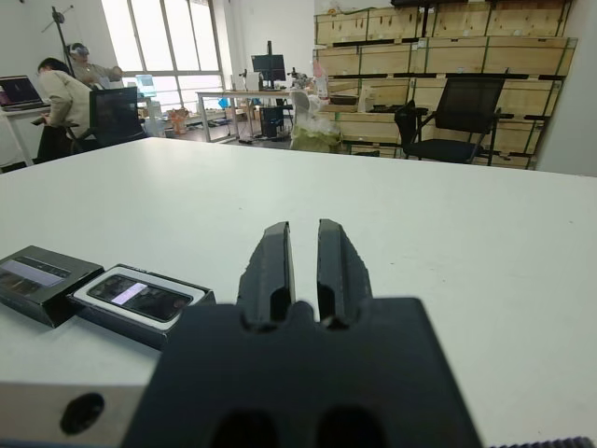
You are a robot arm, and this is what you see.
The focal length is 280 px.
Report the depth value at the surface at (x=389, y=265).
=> about 27.8 centimetres
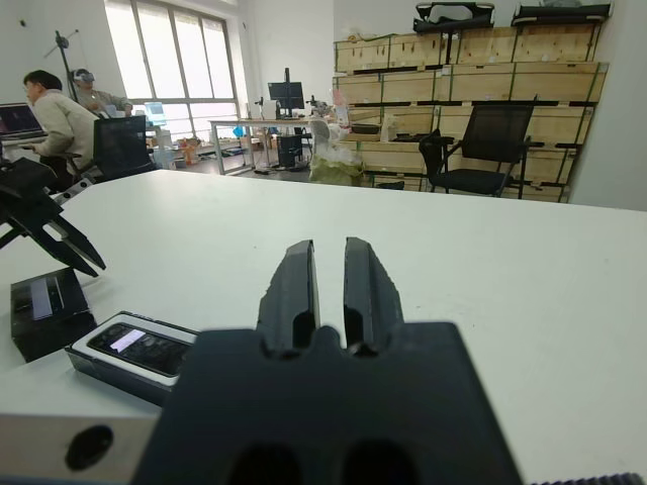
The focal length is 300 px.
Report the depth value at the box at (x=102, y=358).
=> about 20.6 centimetres
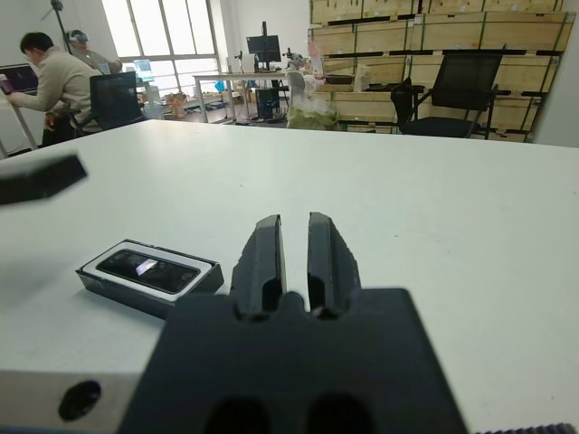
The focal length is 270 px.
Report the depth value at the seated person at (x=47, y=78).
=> about 178.6 centimetres
